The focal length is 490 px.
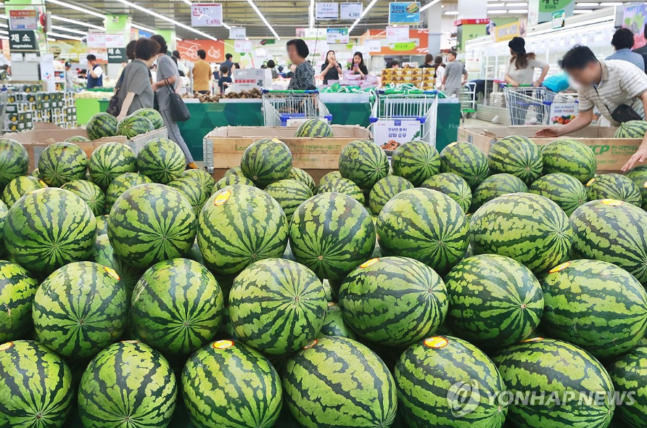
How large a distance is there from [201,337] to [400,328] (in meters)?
0.55

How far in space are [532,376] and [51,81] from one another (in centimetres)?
1287

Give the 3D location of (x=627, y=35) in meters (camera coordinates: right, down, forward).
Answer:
(3.74, -2.19, 6.09)

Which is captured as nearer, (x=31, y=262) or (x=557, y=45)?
(x=31, y=262)

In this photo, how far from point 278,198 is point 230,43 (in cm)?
4032

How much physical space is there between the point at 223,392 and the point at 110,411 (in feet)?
0.90

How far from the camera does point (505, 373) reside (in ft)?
4.42

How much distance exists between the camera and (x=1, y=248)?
5.39 feet

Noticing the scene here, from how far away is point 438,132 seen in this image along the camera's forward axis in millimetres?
7504

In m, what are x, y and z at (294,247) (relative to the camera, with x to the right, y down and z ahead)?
(-0.10, 0.11, 1.60)

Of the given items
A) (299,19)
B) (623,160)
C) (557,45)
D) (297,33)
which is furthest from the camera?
(299,19)

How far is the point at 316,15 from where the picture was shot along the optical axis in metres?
12.7

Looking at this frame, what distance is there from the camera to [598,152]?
314 cm

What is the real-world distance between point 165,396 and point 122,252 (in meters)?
0.51

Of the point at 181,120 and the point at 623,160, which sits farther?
the point at 181,120

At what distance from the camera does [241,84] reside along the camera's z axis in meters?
10.4

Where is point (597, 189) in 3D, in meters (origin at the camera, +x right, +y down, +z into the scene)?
(1.28, -0.11, 2.31)

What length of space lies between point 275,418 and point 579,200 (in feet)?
5.44

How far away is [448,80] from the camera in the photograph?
1317 cm

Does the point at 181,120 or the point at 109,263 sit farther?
the point at 181,120

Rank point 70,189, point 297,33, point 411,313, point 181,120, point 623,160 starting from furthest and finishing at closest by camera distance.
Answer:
point 297,33, point 181,120, point 623,160, point 70,189, point 411,313

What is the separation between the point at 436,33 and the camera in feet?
72.0

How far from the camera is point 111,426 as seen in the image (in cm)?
121
